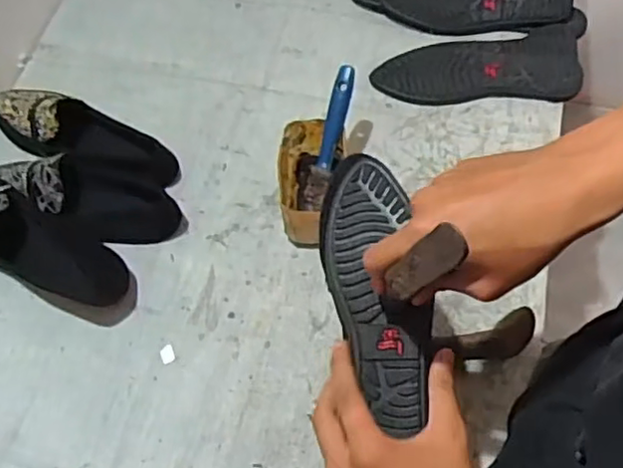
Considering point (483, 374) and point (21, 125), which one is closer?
point (483, 374)

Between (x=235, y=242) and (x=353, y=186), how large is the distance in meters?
0.241

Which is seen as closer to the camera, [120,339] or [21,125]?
[120,339]

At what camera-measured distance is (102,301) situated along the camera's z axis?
655 millimetres

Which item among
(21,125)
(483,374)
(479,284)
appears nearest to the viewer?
(479,284)

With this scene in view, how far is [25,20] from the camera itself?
844 millimetres

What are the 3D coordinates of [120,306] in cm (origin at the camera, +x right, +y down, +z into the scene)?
(-19.8, 7.5, 65.4)

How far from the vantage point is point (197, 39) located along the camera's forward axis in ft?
2.784

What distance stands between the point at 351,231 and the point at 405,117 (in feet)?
1.072

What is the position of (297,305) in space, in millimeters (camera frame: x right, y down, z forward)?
(-15, 74, 657)

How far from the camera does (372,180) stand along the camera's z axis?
489 millimetres

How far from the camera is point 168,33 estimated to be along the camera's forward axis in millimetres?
850

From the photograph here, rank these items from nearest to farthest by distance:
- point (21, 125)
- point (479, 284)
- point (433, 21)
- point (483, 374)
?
point (479, 284)
point (483, 374)
point (21, 125)
point (433, 21)

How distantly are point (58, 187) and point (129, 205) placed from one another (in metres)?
0.077

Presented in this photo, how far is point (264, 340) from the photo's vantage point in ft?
2.101

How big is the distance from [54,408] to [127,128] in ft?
1.064

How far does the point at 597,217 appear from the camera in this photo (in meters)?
0.353

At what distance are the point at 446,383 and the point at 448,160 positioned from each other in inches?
14.05

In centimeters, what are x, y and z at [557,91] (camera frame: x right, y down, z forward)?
(29.4, -17.0, 75.9)

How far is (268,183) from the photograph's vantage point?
730 mm

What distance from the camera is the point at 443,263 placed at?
34.7 centimetres

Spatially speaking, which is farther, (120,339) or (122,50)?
(122,50)

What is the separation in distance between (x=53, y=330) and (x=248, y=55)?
1.375 feet
